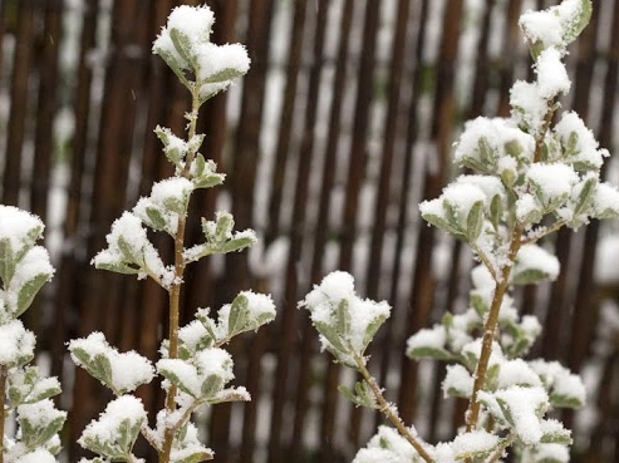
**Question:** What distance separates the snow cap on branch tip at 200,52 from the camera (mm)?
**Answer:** 652mm

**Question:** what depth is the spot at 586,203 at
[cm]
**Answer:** 67.3cm

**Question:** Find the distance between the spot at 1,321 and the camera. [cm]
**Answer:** 65.7cm

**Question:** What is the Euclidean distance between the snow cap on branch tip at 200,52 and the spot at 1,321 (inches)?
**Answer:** 4.0in

